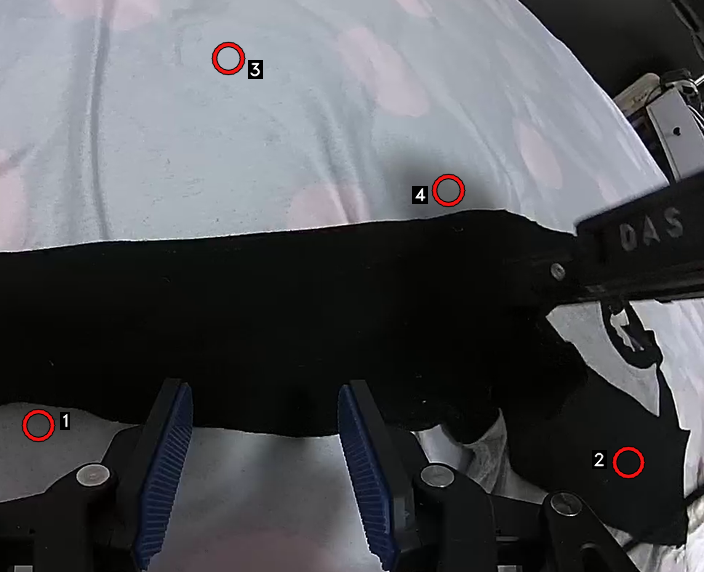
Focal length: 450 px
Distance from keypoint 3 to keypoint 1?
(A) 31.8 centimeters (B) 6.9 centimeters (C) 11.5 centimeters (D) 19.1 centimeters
D

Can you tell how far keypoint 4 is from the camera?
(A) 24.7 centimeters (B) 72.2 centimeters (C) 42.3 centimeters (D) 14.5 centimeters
A

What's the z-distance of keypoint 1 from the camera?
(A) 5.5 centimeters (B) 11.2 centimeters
B

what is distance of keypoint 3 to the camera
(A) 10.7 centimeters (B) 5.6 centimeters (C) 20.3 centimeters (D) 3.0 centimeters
C

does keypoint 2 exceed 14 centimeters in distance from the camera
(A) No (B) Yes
B

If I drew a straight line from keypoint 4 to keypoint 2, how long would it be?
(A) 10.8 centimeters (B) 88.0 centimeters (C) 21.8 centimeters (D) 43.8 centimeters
C

